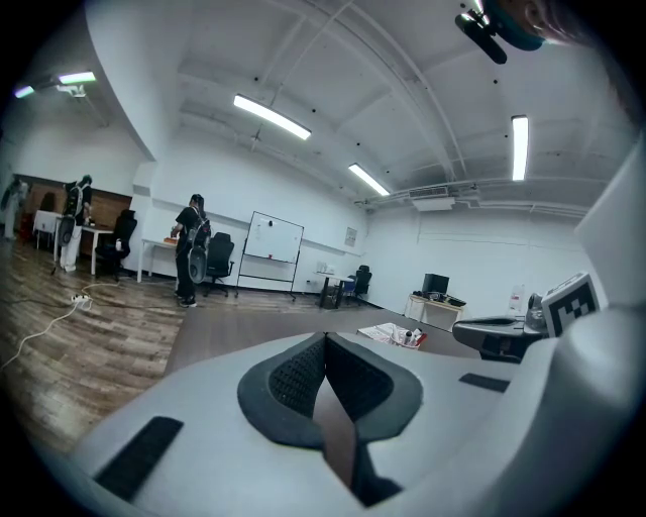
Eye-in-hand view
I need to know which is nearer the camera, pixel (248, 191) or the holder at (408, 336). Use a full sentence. Comparing how far pixel (248, 191) and the holder at (408, 336) are from the camera, the nearer is the holder at (408, 336).
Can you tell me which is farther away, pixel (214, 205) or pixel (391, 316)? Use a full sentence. Depth comparison of pixel (214, 205) and pixel (391, 316): the farther is pixel (214, 205).
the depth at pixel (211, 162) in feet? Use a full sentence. The scene depth at pixel (211, 162) is 7.6ft.
